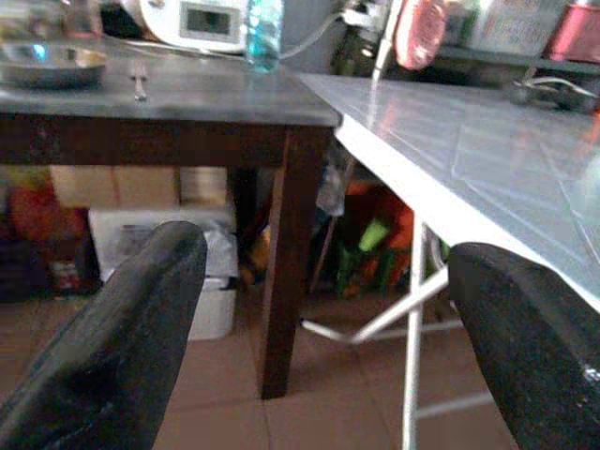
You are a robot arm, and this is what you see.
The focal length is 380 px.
Range to the spot at pixel [496, 37]?
872mm
Range to the spot at pixel [360, 86]?
737mm
Range to the spot at pixel [487, 127]?
582mm
Range to the spot at pixel [363, 249]?
1066mm
